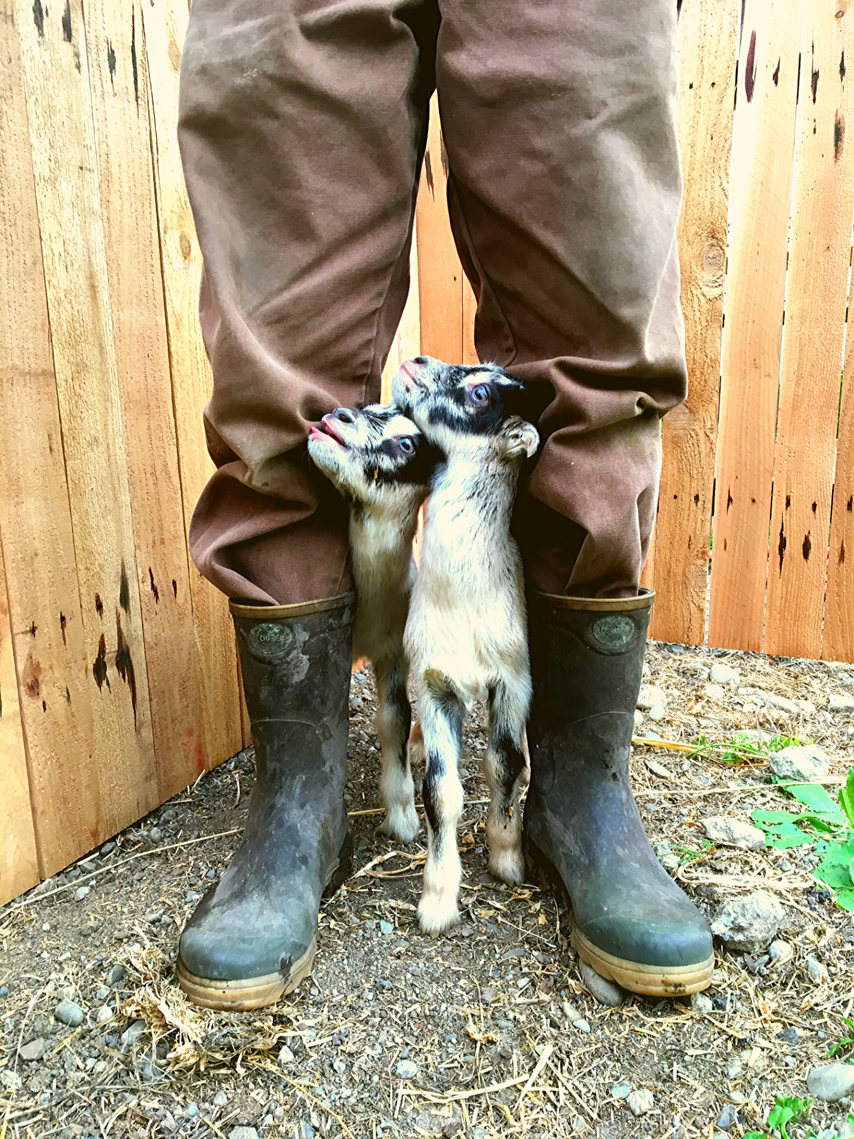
Prompt: Check: the rubber boot at column 280, row 809 nearer than 2100 millimetres to camera? (yes/no)
Response: yes

Prompt: Which is further off, the spot at column 145, row 614 or the white and black goat kid at column 470, row 612?
Response: the spot at column 145, row 614

Prompt: How far do you reckon the rubber boot at column 280, row 809 is from the white and black goat kid at column 470, row 612? A rough figure will do. Don't use digits.
Response: two hundred thirty millimetres

Prompt: Distance from the spot at column 576, row 347 to the spot at column 145, row 614? A rough figure will do. Don't use digits.
Response: five hundred thirteen millimetres

